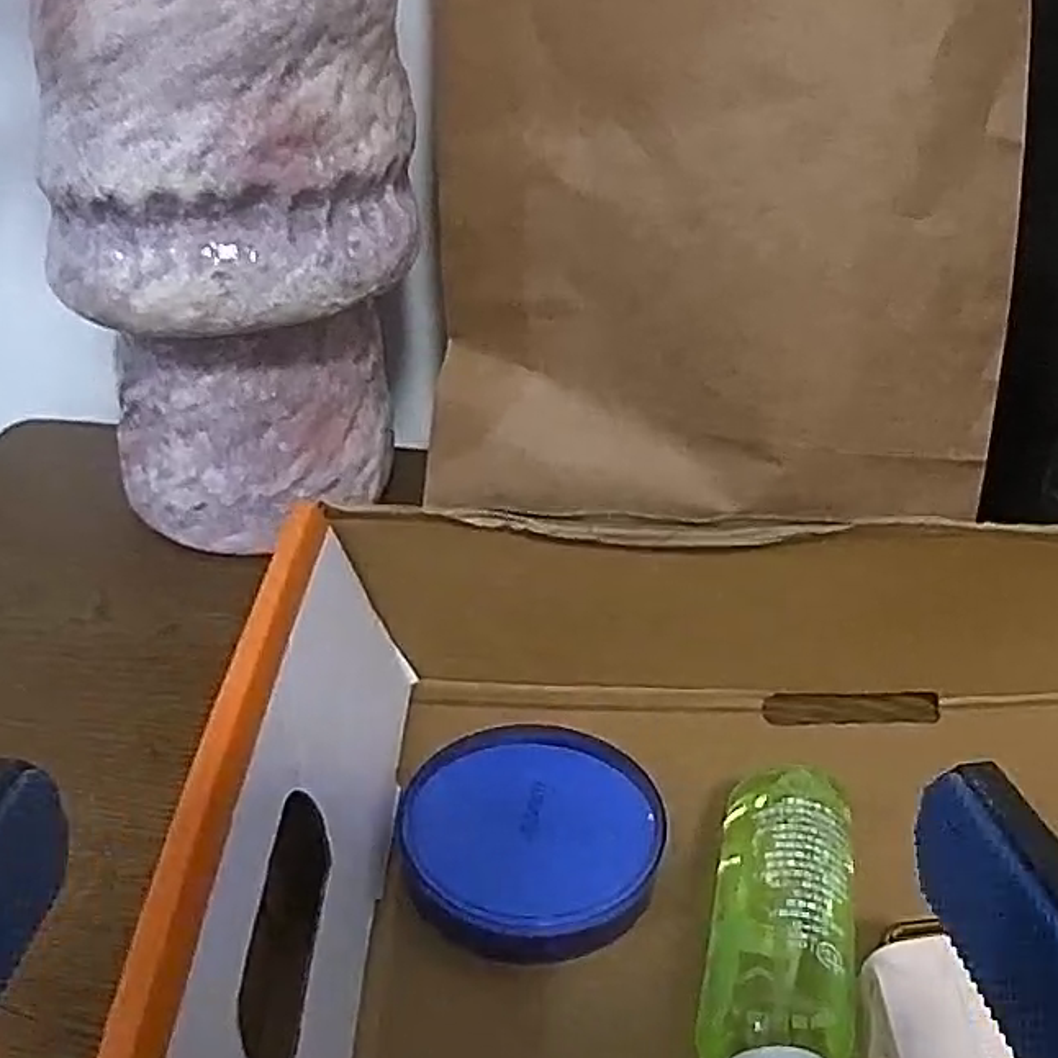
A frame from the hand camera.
[request] Suppose the blue-rimmed lid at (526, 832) and the mottled pink vase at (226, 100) switched positions. On which side of the blue-rimmed lid would the mottled pink vase then be, left or right?
A: right
B: left
[reply] A
[request] Dragging the mouse pointer from the mottled pink vase to the blue-rimmed lid in this image, which way would it move, left or right?
A: left
B: right
[reply] B
[request] Would a sleeve tailored to the blue-rimmed lid be too loose on the mottled pink vase?
A: no
B: yes
[reply] A
